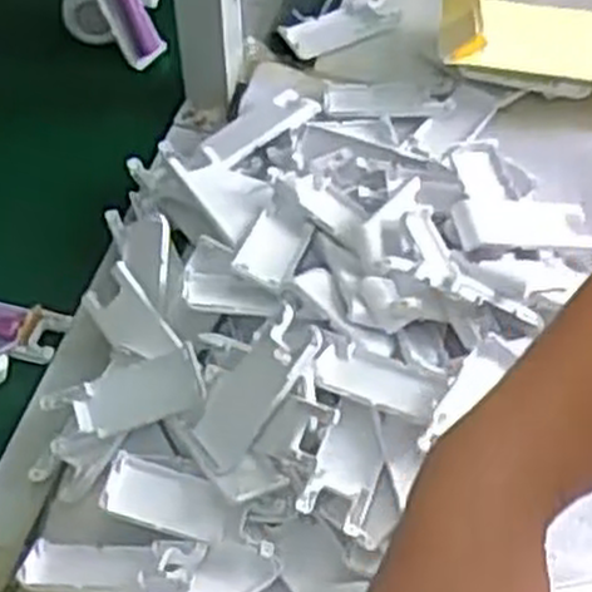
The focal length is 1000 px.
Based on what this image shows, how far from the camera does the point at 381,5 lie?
901 mm

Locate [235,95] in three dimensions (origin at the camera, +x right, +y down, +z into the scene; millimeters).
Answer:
(-50, -162, 823)

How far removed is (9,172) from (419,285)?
1.483ft

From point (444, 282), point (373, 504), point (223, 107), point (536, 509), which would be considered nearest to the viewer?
point (536, 509)

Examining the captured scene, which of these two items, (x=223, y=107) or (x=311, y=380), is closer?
(x=311, y=380)

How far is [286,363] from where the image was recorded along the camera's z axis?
0.593 m

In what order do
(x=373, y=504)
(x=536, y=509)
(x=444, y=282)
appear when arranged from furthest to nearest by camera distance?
1. (x=444, y=282)
2. (x=373, y=504)
3. (x=536, y=509)

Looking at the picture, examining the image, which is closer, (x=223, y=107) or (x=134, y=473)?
(x=134, y=473)

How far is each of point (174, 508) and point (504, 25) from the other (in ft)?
1.654

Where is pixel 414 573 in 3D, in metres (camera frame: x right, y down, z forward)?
(0.038, 0.090, 0.325)

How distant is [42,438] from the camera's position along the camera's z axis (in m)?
0.618

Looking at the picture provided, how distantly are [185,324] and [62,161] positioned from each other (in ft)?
0.951

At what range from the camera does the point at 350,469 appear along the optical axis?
58.3 centimetres

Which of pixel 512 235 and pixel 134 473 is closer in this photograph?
pixel 134 473

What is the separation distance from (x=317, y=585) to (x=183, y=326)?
0.190m

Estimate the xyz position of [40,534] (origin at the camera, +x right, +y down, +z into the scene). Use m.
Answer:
(-0.155, 0.145, 0.595)

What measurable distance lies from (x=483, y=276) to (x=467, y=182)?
12.7cm

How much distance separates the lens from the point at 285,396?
0.588m

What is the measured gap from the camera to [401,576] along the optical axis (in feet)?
1.073

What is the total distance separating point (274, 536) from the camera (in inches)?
23.18

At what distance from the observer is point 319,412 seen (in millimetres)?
573

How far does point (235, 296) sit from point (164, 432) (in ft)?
0.338

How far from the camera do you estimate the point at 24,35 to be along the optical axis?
0.989 m
